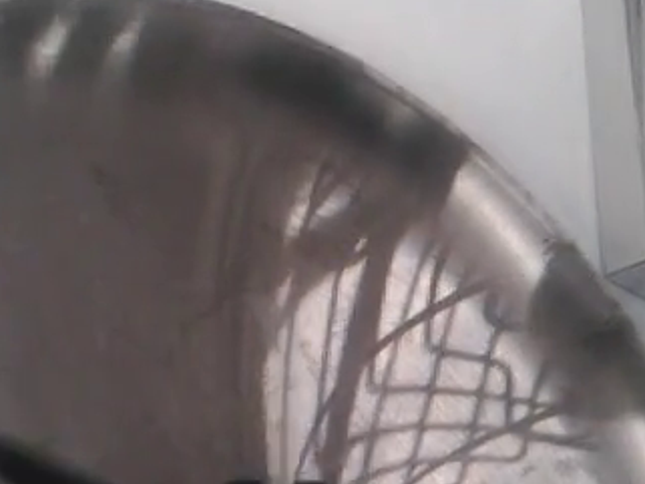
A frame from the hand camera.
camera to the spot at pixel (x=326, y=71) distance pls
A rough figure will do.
The spot at pixel (x=326, y=71) has a depth from the camera of 218 millimetres.
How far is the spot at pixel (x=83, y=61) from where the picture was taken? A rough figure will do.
From where the picture was taken, the spot at pixel (x=83, y=61) is about 182 millimetres away.
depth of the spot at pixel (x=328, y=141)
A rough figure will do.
The spot at pixel (x=328, y=141) lies at roughly 221 millimetres from the camera.
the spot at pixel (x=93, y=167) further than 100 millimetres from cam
yes
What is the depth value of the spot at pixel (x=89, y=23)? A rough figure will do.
Judging by eye, the spot at pixel (x=89, y=23) is 182 millimetres from the camera.
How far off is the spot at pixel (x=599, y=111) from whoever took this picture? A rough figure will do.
From the viewpoint of this photo, the spot at pixel (x=599, y=111) is 314 millimetres away.
